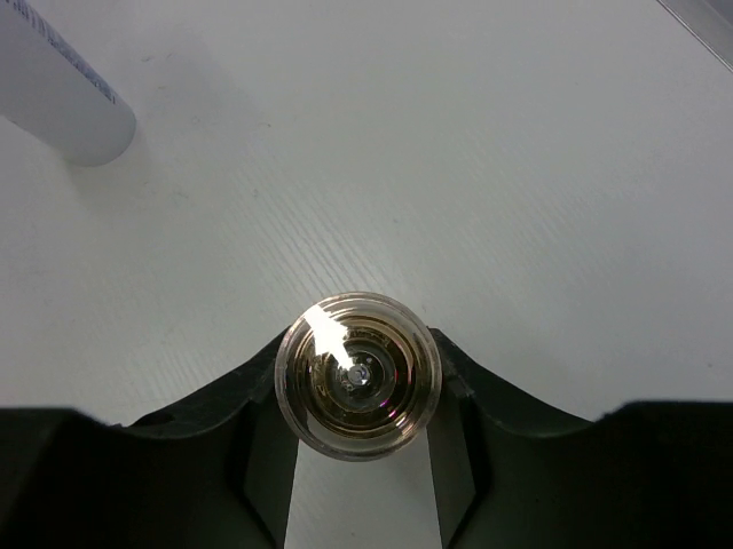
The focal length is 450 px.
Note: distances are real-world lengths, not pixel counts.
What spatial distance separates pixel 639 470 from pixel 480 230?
194 mm

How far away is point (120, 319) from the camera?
0.22 metres

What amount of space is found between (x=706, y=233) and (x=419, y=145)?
144mm

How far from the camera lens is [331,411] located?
102mm

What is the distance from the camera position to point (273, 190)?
0.753 ft

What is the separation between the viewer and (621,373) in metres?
0.20

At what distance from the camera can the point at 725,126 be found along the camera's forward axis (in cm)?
22.5

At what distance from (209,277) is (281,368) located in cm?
13.7

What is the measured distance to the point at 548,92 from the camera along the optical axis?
23.4cm

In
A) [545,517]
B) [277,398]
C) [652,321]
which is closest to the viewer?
[545,517]

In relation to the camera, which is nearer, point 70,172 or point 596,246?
point 596,246

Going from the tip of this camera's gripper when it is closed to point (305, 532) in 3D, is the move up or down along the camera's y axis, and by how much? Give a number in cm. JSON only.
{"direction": "down", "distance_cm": 2.0}

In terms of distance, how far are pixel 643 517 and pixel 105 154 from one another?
0.27 m

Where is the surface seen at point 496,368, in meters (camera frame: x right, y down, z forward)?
(0.061, 0.044, 0.204)

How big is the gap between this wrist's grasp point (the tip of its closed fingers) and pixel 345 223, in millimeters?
88

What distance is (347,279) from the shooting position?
0.22 m

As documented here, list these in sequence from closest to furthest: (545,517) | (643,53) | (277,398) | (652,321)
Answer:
(545,517) → (277,398) → (652,321) → (643,53)

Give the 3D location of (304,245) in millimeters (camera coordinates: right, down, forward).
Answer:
(-29, -14, 222)

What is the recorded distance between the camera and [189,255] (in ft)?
0.74

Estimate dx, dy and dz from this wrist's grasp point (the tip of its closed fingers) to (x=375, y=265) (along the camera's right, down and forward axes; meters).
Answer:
(0.006, -0.024, 0.069)

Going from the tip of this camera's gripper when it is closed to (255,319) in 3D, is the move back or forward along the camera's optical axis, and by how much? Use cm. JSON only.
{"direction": "forward", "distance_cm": 6.6}

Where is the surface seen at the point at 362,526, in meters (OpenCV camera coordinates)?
(0.000, 0.109, 0.193)

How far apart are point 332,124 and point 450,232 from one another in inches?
3.32

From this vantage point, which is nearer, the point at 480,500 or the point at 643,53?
the point at 480,500

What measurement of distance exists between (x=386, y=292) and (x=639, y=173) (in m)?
0.14

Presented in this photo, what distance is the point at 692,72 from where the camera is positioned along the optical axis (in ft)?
0.76

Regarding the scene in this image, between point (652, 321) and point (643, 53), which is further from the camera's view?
point (643, 53)
